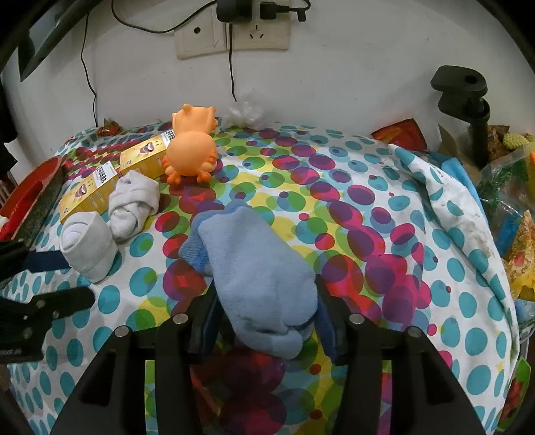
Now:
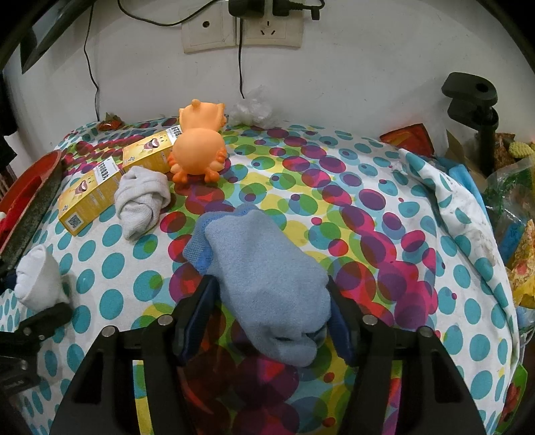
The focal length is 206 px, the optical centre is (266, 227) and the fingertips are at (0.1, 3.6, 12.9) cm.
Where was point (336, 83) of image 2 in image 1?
[325, 83]
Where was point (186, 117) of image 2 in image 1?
[178, 121]
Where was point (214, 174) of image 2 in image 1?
[205, 175]
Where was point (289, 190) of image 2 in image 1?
[277, 188]
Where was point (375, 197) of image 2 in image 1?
[364, 193]
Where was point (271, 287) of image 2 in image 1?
[251, 281]
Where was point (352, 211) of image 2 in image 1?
[340, 206]
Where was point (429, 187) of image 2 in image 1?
[420, 181]
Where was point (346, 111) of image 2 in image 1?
[337, 110]
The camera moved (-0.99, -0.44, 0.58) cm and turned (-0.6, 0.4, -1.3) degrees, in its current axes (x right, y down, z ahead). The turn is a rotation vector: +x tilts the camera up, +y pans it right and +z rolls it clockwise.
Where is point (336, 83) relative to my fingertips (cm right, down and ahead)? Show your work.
In image 1: (325, 83)
Lens distortion: too large to triangulate
Depth by eye ≈ 21.4 cm
Right of the camera ≈ 9.3 cm
Down from the camera ≈ -19.1 cm
From the fingertips = (right, down, depth) - fingertips = (9.3, -19.1, 21.4) - (0.1, 3.6, 12.9) = (9.2, -22.7, 8.5) cm
Between the fingers? no
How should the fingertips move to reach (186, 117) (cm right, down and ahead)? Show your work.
In image 1: (178, 121)
Lens distortion: too large to triangulate
Depth by eye ≈ 16.4 cm
Right of the camera ≈ -7.6 cm
Down from the camera ≈ -10.4 cm
From the fingertips = (right, down, depth) - fingertips = (-7.6, -10.4, 16.4) - (0.1, 3.6, 12.9) = (-7.7, -14.0, 3.5) cm
Between the fingers? no
